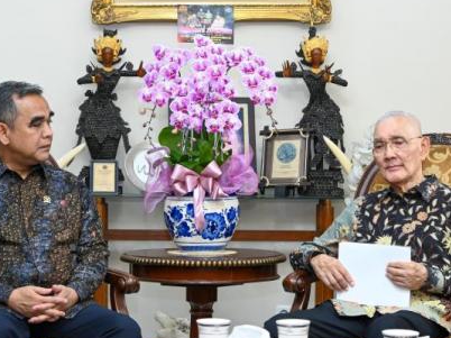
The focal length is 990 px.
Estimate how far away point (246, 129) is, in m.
4.809
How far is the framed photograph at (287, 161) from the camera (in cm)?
469.1
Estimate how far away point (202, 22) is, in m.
4.855
